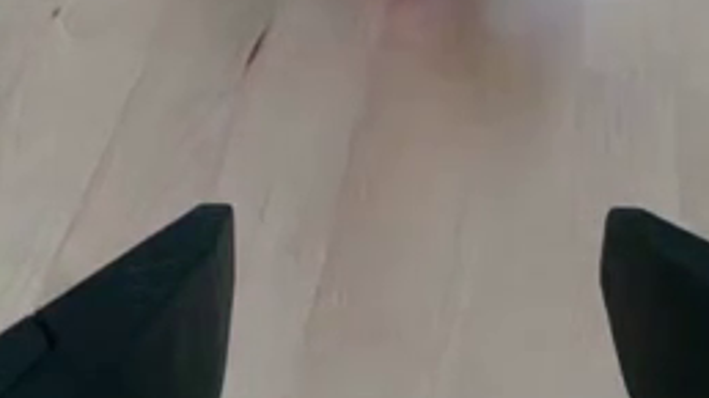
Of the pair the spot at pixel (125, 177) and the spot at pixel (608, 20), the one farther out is the spot at pixel (608, 20).
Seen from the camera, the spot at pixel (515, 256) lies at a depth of 0.357 meters.
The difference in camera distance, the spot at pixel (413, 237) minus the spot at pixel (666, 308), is 0.262 meters.
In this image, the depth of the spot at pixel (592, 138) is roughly 0.394 meters.
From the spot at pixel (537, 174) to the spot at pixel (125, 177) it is 0.169 meters.
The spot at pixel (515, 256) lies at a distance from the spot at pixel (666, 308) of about 0.268 meters.
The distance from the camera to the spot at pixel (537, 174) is 0.378 meters.
